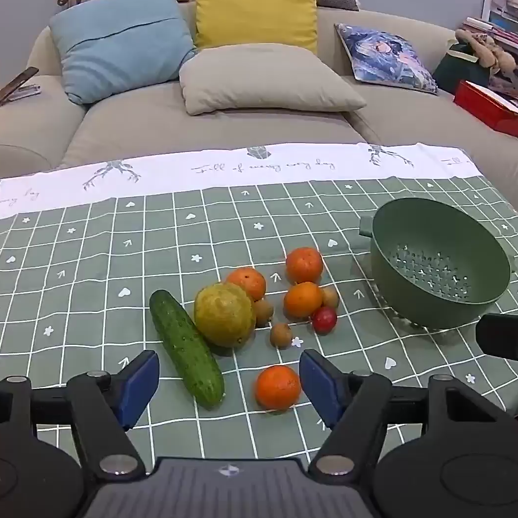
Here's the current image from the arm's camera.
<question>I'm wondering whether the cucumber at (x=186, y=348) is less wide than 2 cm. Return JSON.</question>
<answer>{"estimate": false}</answer>
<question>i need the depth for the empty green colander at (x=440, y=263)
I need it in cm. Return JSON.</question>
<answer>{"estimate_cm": 47.9}</answer>
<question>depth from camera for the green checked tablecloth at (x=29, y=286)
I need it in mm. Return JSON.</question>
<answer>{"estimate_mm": 454}</answer>
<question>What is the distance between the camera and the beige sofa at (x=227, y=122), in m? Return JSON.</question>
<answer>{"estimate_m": 0.804}</answer>
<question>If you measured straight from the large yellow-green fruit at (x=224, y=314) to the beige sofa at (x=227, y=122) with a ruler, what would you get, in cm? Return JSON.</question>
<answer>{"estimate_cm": 58.7}</answer>
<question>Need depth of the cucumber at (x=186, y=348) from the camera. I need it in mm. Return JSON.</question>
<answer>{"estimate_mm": 353}</answer>
